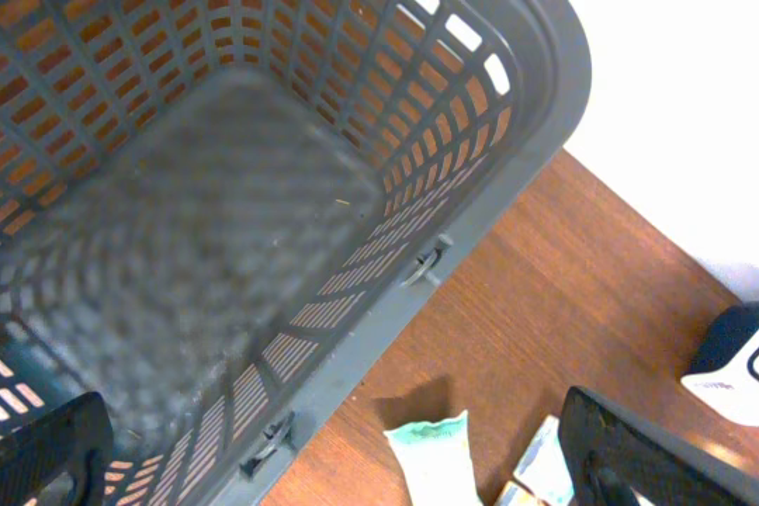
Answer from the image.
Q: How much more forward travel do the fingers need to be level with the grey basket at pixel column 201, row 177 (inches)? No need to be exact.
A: Roughly 15 in.
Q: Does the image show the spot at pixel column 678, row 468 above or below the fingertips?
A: Below.
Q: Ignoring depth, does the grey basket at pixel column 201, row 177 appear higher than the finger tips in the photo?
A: Yes.
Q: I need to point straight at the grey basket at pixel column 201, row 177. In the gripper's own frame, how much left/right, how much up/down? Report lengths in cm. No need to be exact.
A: 14 cm left, then 6 cm down.
